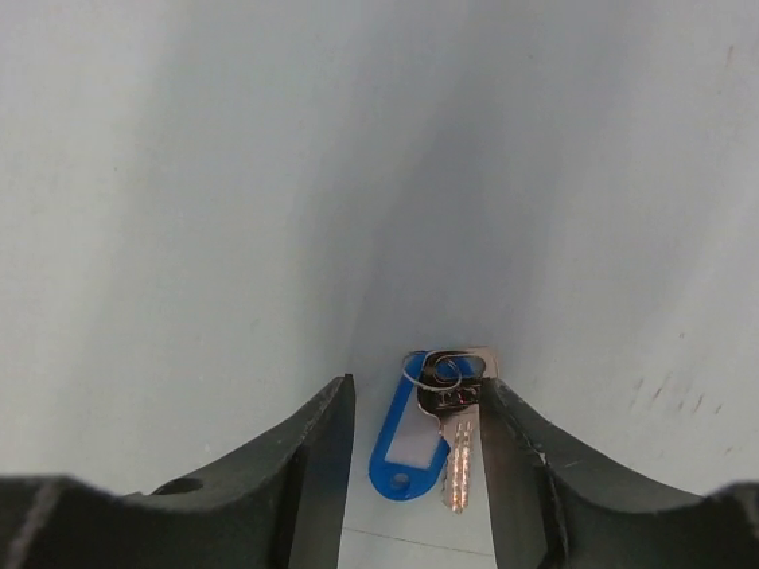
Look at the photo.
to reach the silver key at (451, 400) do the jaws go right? Yes.
